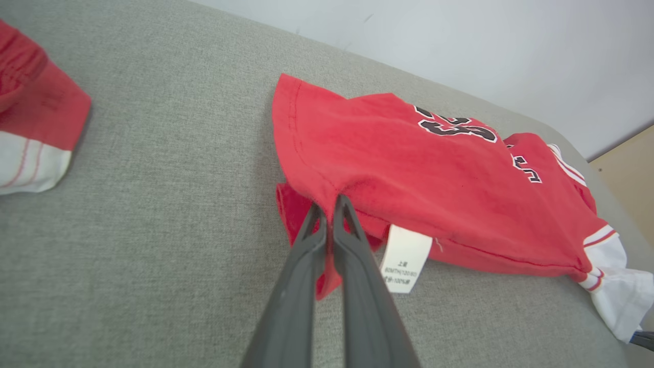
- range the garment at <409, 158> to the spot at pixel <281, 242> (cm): 11
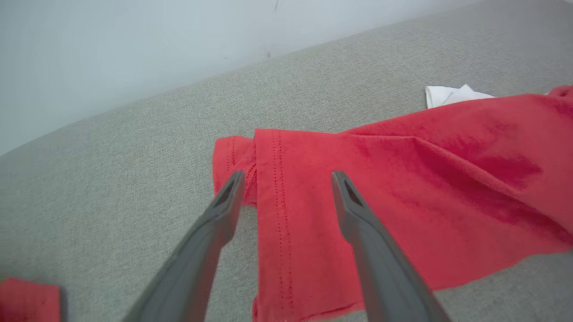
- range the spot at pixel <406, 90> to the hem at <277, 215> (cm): 19
